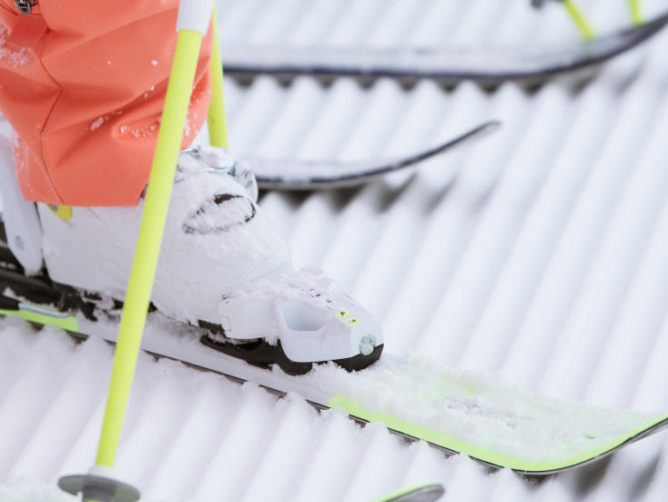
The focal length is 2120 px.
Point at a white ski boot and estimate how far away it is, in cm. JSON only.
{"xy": [191, 270], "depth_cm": 147.9}
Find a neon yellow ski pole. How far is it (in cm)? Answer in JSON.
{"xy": [174, 98], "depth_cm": 131.6}
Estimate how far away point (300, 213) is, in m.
1.734
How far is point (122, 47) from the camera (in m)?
1.408
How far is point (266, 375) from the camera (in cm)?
150.2
